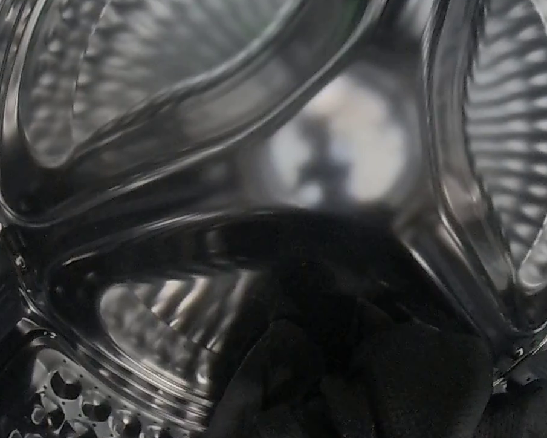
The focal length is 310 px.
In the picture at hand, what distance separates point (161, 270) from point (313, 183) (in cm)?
11.7

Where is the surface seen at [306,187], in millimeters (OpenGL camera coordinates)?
(18, 17, -175)

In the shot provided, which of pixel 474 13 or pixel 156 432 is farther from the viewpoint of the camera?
pixel 156 432

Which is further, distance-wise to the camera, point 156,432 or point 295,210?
point 156,432

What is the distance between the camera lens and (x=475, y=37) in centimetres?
15.3

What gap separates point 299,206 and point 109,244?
0.13 metres

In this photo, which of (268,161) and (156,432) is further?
(156,432)

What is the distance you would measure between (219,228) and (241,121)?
2.46 inches

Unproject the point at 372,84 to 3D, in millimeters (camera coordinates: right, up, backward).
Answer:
(47, 71, -155)

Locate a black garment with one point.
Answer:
[416,402]

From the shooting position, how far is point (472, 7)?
14.6cm

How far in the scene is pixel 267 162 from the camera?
176mm

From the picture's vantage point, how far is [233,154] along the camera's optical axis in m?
0.18

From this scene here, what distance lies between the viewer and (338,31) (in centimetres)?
15.2

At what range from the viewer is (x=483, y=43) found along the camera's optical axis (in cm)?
15.7

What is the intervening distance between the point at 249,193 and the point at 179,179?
4.2 centimetres

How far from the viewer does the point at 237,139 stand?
175 mm

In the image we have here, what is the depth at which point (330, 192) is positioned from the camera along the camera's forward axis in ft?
0.57
